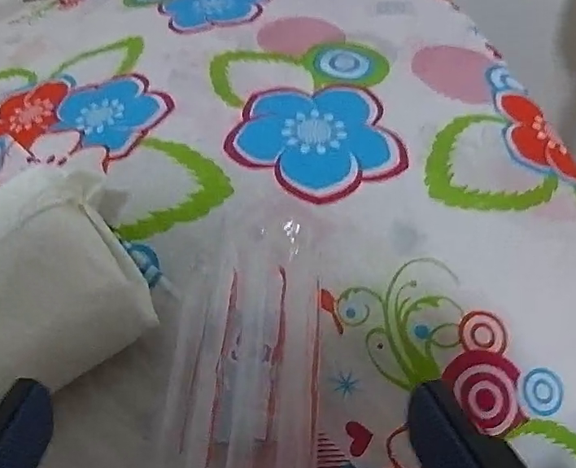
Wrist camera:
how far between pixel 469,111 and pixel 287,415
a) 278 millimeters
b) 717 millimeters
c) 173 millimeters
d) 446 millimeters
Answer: c
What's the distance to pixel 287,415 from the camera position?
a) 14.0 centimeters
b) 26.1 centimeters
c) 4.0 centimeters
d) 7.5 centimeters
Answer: a
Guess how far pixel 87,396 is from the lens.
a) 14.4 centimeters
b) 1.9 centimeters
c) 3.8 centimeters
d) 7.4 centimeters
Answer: a
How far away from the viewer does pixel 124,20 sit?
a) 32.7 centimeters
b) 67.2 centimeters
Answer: a
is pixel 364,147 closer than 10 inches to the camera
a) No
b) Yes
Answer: b
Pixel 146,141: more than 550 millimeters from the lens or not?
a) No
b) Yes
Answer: a
